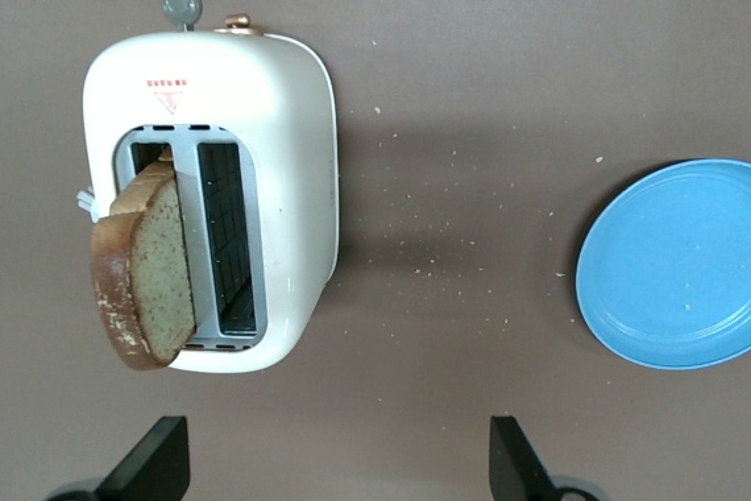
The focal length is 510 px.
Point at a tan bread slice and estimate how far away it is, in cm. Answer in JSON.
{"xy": [141, 280], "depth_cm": 26.4}
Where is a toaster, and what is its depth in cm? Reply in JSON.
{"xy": [239, 96], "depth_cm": 28.8}
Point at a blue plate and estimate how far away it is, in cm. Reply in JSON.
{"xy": [683, 266], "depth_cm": 46.1}
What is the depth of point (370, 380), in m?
0.53
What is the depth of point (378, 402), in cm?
54.3
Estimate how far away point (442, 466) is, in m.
0.56
